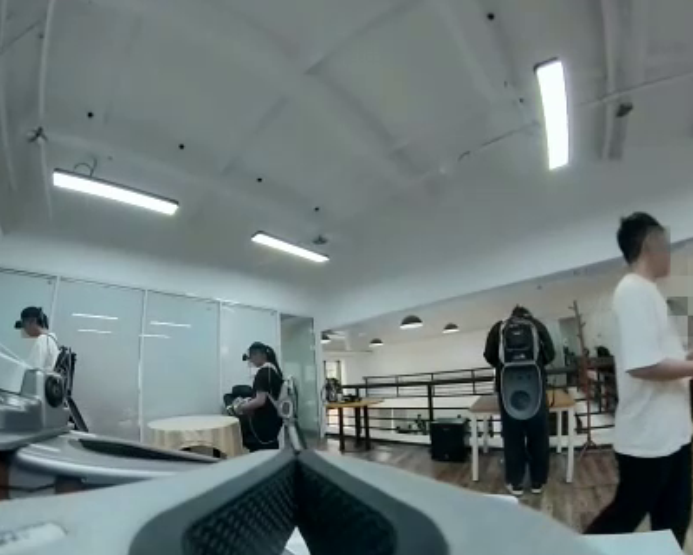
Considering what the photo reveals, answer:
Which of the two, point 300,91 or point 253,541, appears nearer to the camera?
point 253,541

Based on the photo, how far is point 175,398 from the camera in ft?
8.286

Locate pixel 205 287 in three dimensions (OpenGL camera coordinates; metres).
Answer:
(-1.963, -0.091, -3.327)

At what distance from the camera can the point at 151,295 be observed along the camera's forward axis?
272.6 cm

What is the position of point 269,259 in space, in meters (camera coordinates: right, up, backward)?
(-1.295, 0.330, -4.332)

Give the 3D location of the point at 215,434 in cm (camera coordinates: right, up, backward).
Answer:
(-115.4, -140.2, -189.1)

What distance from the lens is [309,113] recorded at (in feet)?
8.059

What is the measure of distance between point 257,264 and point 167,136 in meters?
2.324

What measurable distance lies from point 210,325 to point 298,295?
5.725ft

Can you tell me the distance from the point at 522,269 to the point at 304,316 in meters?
3.403

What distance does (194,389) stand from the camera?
9.023ft

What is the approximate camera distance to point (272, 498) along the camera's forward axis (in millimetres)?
70

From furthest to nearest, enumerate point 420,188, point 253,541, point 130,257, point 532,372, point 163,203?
point 420,188
point 130,257
point 163,203
point 532,372
point 253,541

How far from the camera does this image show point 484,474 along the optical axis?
2.061 meters

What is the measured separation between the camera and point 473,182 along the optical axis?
3521mm

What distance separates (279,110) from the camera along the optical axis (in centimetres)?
235.2

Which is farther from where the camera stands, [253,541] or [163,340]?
[163,340]

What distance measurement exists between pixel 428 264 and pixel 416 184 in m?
1.120

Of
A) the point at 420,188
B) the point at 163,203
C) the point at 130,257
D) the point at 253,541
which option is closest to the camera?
the point at 253,541

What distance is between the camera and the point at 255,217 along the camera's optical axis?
3.704 metres

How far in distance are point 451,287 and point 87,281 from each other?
464.8 centimetres

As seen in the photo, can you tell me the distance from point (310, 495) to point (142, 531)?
0.065 m

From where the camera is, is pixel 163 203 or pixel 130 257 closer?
pixel 163 203
